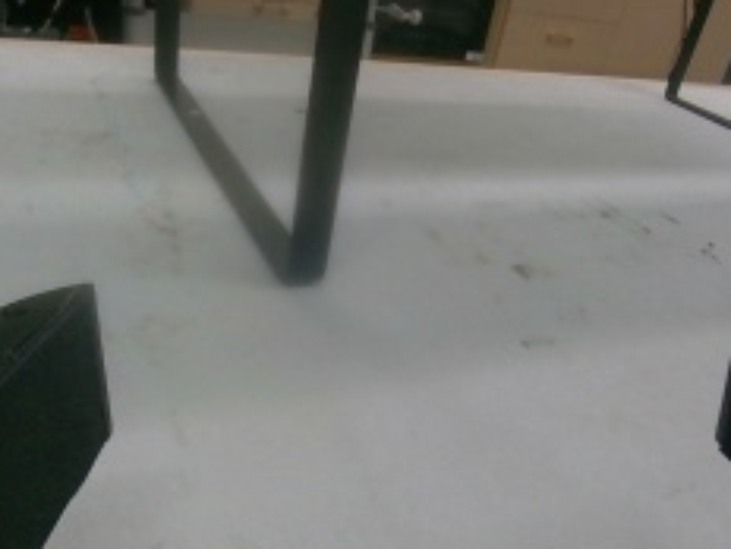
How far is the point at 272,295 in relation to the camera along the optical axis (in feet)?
0.637

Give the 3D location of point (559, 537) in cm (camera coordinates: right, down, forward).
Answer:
(3.8, 5.2, 13.8)

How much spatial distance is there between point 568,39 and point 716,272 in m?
1.765

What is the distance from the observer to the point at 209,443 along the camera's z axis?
14.2cm

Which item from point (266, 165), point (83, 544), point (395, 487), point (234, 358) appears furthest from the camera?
point (266, 165)

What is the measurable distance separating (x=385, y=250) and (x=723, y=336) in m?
0.110

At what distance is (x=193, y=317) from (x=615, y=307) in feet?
0.437

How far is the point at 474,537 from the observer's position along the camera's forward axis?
134mm

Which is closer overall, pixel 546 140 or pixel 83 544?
pixel 83 544

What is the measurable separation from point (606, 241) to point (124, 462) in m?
0.200

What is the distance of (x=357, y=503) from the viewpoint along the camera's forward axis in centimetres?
13.6

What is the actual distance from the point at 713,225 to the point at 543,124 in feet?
0.392

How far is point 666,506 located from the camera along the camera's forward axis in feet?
0.496

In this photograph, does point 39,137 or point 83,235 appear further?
point 39,137

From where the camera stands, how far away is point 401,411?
0.161 m

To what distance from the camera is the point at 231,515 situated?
0.420 ft

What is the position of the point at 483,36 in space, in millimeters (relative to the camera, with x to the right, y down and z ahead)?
(304, -618, 1770)

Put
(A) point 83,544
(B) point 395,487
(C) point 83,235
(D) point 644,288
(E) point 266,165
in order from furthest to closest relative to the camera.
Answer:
(E) point 266,165 > (D) point 644,288 > (C) point 83,235 > (B) point 395,487 > (A) point 83,544

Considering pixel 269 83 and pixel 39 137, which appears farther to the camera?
pixel 269 83

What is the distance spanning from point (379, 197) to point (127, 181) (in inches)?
3.68

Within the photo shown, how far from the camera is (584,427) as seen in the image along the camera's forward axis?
6.64 inches

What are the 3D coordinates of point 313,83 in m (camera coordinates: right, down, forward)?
(-0.013, -0.047, 0.168)

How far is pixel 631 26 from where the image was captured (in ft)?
6.200
